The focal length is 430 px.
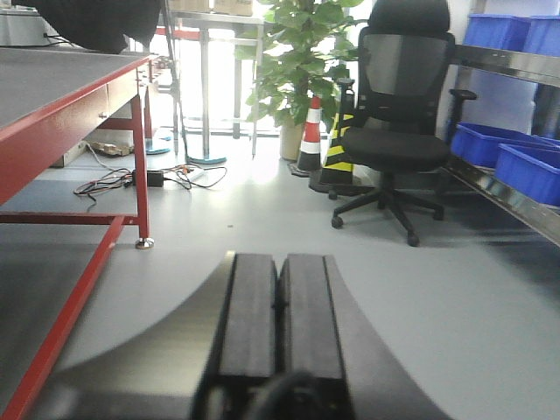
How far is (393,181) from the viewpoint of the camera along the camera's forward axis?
220.4cm

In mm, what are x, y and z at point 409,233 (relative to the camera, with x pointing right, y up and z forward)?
(658, -215, 2034)

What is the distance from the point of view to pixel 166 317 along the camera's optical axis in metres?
0.091

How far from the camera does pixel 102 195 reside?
7.813 feet

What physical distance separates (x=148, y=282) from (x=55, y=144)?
91.1 cm

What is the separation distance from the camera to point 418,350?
1384mm

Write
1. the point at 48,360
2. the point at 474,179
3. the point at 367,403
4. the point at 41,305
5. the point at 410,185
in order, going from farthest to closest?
the point at 410,185 > the point at 474,179 > the point at 41,305 > the point at 48,360 > the point at 367,403

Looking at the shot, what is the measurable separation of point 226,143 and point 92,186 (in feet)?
3.999

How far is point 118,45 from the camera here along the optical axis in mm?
1871

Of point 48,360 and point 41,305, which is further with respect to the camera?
point 41,305

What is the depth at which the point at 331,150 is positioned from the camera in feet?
8.456

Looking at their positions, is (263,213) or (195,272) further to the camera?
(263,213)

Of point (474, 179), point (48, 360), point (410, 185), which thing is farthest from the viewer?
point (410, 185)

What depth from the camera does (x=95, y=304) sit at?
1.510 metres

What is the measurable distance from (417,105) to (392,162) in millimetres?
544

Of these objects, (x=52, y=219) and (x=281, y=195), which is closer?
(x=52, y=219)

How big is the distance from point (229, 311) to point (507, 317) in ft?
5.804

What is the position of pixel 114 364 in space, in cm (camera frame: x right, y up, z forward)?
(-2.6, -2.9, 7.2)

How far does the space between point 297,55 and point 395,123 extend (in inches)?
30.56

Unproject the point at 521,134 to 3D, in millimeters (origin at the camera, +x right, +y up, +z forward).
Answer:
(1343, 285, 2315)

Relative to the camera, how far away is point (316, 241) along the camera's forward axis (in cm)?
200.8

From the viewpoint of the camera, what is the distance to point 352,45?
2943mm

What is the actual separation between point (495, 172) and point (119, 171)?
2.114 metres
